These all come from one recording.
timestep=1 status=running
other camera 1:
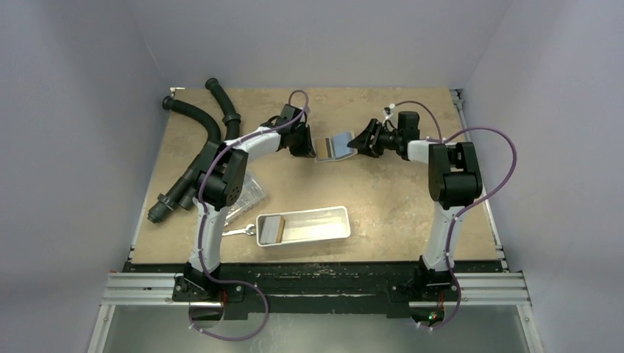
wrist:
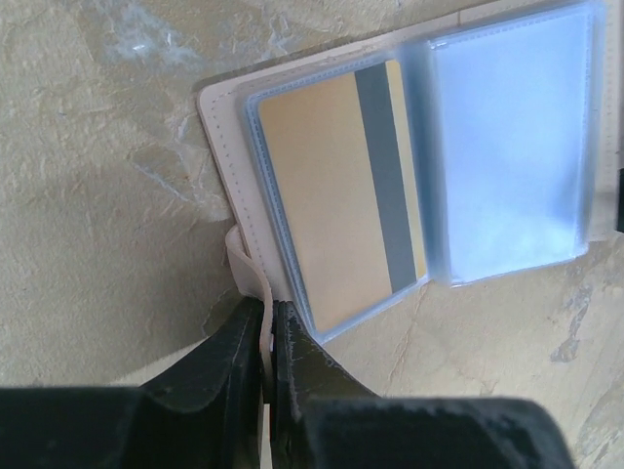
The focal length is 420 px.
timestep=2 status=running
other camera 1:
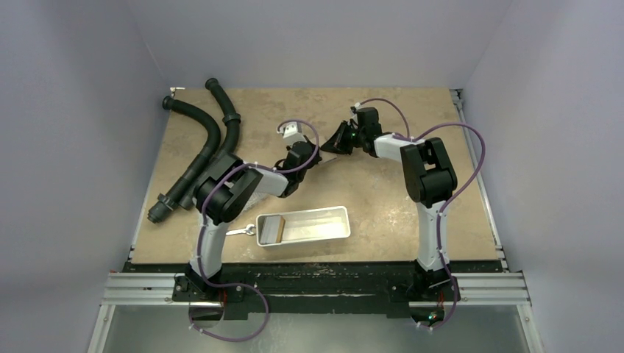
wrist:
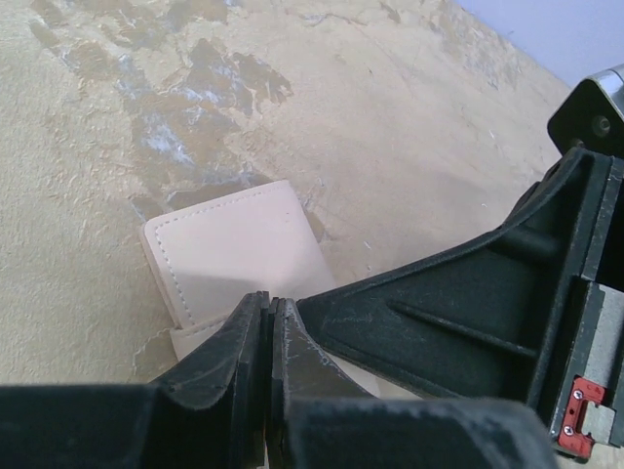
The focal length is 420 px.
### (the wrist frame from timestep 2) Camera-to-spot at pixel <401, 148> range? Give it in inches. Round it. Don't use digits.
eleven inches

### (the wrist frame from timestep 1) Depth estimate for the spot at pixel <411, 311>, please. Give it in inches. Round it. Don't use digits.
eight inches

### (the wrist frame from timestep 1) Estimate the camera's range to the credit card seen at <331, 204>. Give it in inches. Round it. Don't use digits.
six inches

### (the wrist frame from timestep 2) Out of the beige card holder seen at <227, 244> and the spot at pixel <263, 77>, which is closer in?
the beige card holder seen at <227, 244>

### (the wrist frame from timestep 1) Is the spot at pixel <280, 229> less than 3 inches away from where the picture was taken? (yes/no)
no

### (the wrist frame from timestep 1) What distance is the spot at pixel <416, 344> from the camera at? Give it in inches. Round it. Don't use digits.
eight inches

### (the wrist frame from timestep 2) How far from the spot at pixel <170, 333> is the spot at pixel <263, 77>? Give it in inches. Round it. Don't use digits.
six inches

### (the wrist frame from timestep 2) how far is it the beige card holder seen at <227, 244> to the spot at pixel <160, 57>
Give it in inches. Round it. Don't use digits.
four inches

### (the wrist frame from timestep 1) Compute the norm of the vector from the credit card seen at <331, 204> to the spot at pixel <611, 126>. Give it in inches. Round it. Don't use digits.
seven inches

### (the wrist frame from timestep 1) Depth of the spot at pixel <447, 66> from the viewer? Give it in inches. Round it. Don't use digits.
six inches

